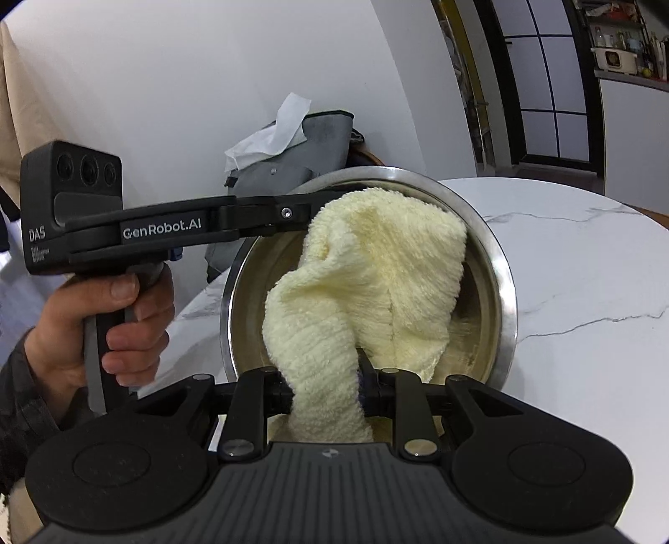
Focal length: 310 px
**Question:** Which of these is closer to the viewer: the steel bowl located at column 500, row 268 or the grey bag located at column 318, row 142?
**Answer:** the steel bowl

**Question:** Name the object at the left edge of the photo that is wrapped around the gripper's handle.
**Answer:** A person's hand

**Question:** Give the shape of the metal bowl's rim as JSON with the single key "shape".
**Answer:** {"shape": "round"}

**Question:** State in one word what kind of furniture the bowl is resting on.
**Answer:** Table

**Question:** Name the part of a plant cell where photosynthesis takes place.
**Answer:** The chloroplast

**Question:** Is the spot at column 107, row 457 less than 3 inches from the camera?
**Answer:** yes

**Question:** What's the range from the camera to the white marble table located at column 586, row 268?
**Answer:** ~7.3 inches

